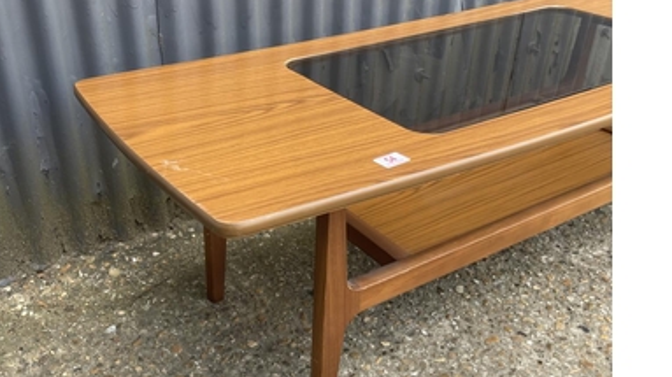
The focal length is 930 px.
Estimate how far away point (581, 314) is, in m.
1.84
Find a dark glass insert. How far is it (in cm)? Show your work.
Pixel: (471, 67)
Edges: (295, 71), (611, 49)
Apparent size = √((611 - 295)² + (71 - 49)²) = 317 px
Physical size ≈ 58.5 cm
Distance = focal length × physical size / apparent size = 930 × 58.5 / 317 = 171.6 cm
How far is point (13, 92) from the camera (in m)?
1.77
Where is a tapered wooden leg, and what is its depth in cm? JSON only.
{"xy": [328, 312], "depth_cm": 147.9}
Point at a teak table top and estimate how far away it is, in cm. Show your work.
Pixel: (311, 128)
Edges: (116, 144), (611, 92)
Apparent size = √((611 - 116)² + (144 - 92)²) = 498 px
Physical size ≈ 75.1 cm
Distance = focal length × physical size / apparent size = 930 × 75.1 / 498 = 140.2 cm
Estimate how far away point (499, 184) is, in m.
1.89
